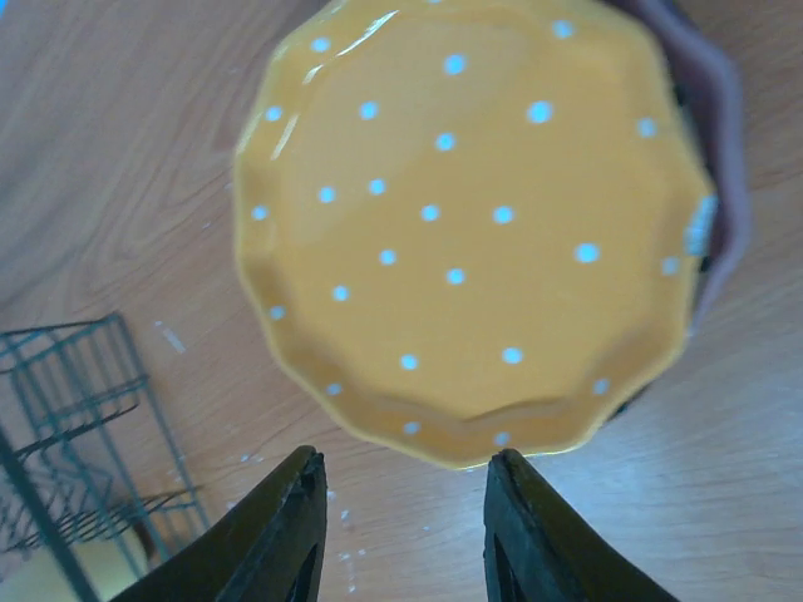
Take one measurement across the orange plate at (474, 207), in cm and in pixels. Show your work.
True span: about 19.3 cm
Edge pixels: (236, 233), (707, 233)
Apparent span = 707 - 236 = 471 px
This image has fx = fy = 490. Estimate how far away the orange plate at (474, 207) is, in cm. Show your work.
Distance = focal length * true span / apparent span = 490 * 19.3 / 471 = 20.1 cm
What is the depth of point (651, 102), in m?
0.149
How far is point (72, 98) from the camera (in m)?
0.355
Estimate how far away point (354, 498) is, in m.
0.342
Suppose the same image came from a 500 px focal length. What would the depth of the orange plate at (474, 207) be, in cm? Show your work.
Distance = focal length * true span / apparent span = 500 * 19.3 / 471 = 20.5 cm
